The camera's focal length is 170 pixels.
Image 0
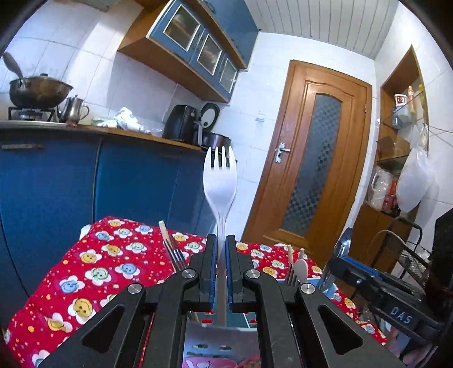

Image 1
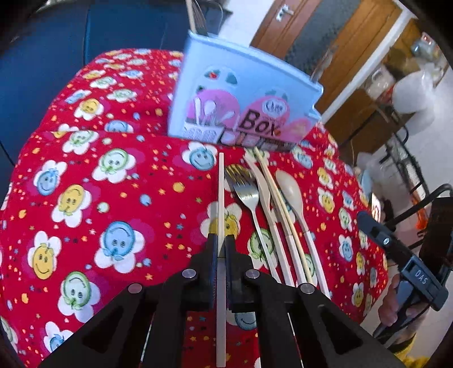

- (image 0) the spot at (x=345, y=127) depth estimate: 3.8 ft
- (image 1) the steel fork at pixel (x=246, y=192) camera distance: 0.5 ft
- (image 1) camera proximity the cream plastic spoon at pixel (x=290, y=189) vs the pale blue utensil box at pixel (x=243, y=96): the pale blue utensil box
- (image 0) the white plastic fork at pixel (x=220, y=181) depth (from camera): 0.4 ft
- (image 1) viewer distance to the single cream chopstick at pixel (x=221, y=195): 0.5 ft
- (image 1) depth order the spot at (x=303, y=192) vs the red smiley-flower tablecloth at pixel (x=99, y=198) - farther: the spot at (x=303, y=192)
